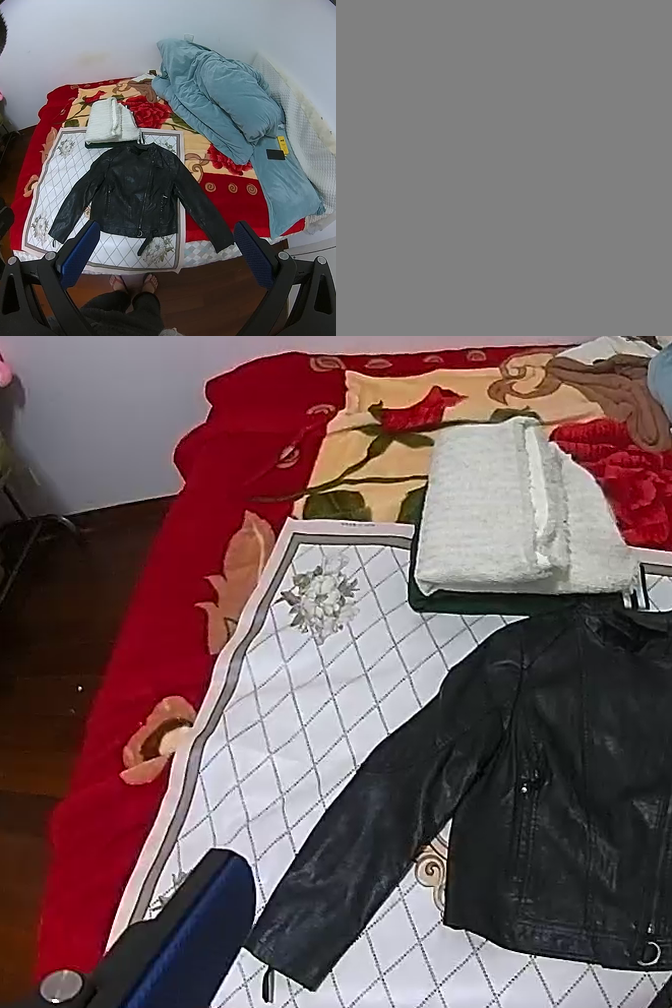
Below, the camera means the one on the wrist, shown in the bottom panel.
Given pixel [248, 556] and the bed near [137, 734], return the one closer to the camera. bed near [137, 734]
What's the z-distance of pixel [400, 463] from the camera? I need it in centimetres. 115.4
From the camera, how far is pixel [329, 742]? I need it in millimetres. 854
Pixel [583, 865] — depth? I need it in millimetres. 657
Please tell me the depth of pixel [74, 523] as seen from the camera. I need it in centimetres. 197.8
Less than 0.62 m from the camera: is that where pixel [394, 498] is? no
